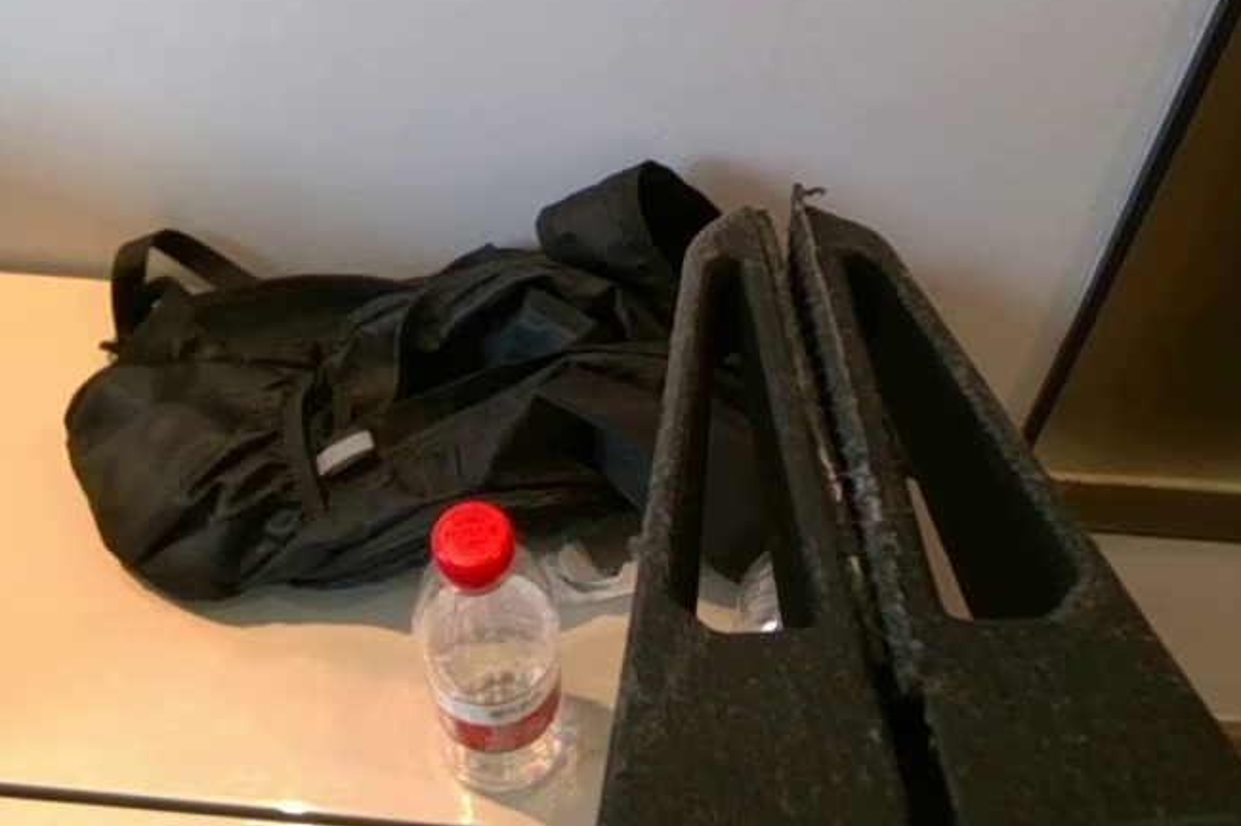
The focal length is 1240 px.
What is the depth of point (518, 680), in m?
0.547
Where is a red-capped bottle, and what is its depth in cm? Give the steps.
Location: (483, 619)
Edges: (424, 662), (557, 627)
Size in the image = √((557 - 424)² + (662 - 627)²) = 138 px
True size ≈ 5.9 cm
Distance from the camera = focal length · true size / size in the image = 1240 · 5.9 / 138 = 53.0 cm
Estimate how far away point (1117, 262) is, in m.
0.770
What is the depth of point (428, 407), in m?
0.682
